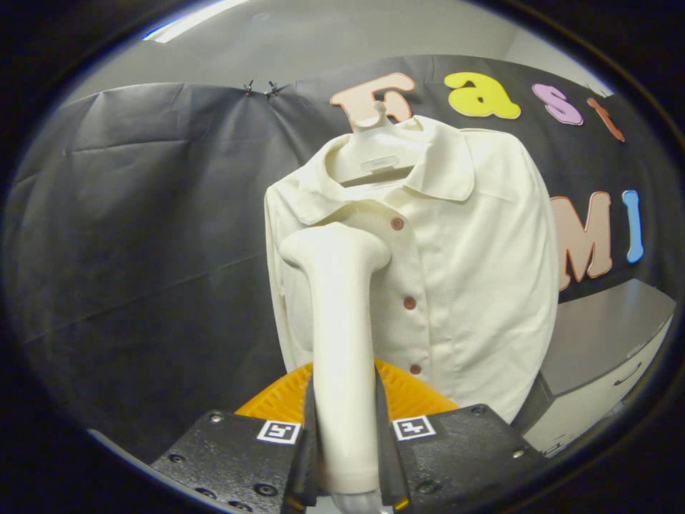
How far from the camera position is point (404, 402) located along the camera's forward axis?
0.080m

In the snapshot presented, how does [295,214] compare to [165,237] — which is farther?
[165,237]

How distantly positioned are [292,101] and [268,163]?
1.162 ft

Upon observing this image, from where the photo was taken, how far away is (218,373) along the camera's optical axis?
385mm

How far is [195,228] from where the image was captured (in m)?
0.436

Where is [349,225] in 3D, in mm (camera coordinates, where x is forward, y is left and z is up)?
(268, -8, 41)

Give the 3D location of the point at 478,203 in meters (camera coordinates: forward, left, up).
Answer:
(0.219, -0.147, 0.068)

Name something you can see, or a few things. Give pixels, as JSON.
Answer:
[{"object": "hanger", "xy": [374, 153]}, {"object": "garment steamer", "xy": [343, 335]}]

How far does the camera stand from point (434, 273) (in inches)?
9.35

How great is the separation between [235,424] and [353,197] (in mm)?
249

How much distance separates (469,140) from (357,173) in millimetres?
159

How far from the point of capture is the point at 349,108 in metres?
0.587

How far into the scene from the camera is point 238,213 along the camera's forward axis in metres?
0.515

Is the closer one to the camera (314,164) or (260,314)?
(314,164)

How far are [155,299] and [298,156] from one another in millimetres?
607

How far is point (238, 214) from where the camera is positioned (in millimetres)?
514

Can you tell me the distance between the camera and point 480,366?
0.721 ft

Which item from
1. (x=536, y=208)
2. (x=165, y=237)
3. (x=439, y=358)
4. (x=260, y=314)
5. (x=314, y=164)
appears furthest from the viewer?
(x=260, y=314)
